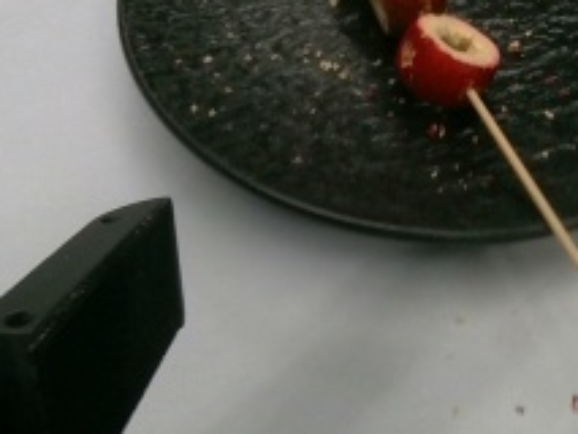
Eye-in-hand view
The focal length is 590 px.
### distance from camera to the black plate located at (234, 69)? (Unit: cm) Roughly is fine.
18

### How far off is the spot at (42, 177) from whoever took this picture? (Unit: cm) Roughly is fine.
19

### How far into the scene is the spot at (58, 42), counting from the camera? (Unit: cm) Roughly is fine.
22

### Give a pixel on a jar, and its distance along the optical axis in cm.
not visible

